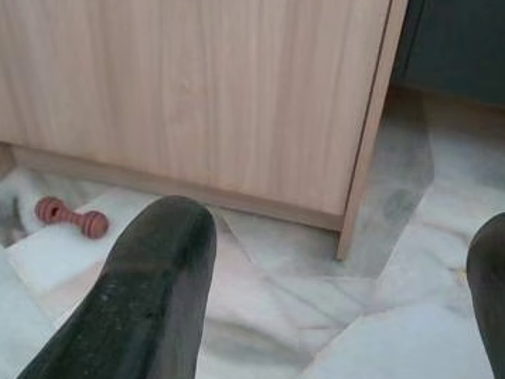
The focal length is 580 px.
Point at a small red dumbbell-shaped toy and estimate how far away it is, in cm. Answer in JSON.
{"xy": [51, 210], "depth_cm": 83.4}
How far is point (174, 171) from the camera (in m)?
0.807
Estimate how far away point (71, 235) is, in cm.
83.0
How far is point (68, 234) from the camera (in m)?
0.832
